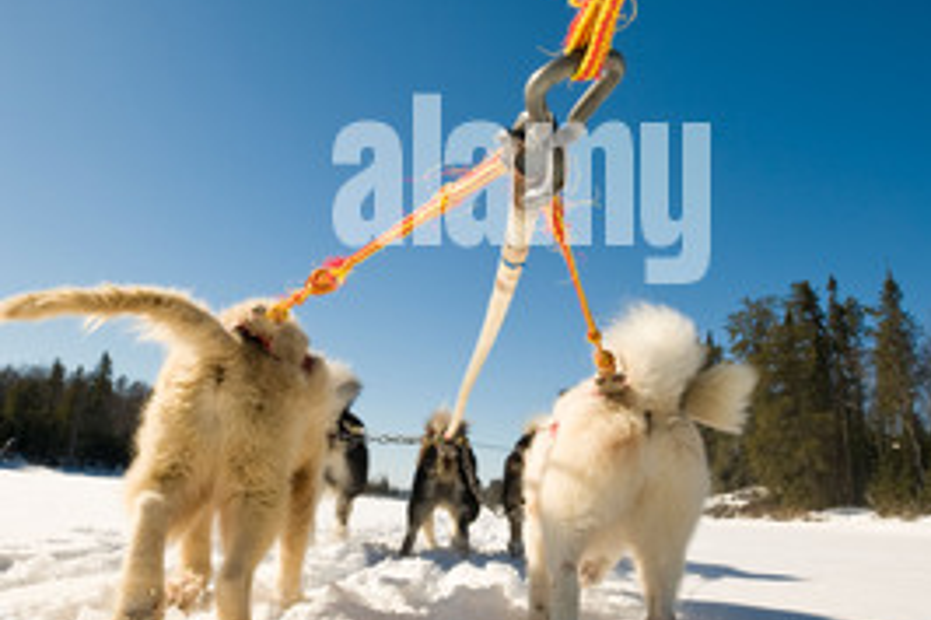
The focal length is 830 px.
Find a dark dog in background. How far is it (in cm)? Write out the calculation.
Pixel: (442, 485)
Endpoints: (432, 548), (449, 415)
Size in the image = √((449 − 432)² + (548 − 415)²) = 134 px
Physical size ≈ 58.0 cm
Distance from the camera = focal length × physical size ÷ size in the image = 830 × 58.0 ÷ 134 = 359.3 cm
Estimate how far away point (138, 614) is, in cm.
136.8
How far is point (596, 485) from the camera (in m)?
1.632
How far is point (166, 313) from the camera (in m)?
1.625
